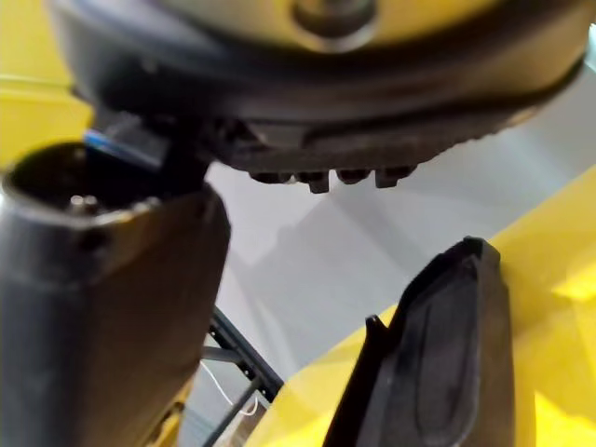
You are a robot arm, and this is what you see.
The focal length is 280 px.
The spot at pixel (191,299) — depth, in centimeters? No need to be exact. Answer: 5 cm
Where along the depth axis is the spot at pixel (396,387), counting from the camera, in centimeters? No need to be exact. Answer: 24 cm
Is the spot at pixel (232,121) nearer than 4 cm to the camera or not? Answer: No
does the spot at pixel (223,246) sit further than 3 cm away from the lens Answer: Yes
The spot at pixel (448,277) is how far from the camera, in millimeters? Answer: 317 mm
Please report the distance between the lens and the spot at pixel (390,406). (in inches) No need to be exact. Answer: 9 in
